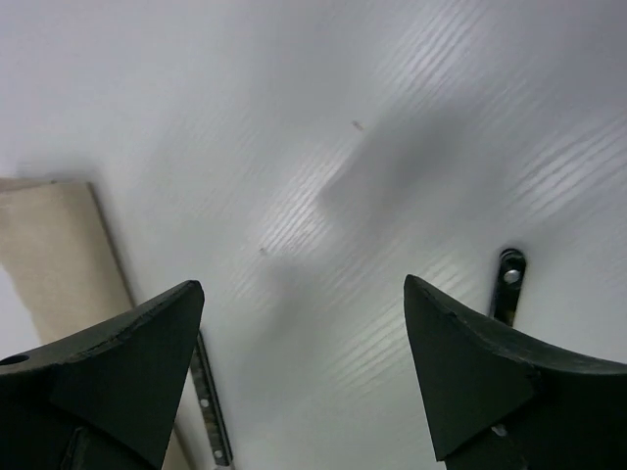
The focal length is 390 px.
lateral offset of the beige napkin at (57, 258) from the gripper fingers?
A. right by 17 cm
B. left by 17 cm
B
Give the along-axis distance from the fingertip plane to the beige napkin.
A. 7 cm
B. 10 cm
A
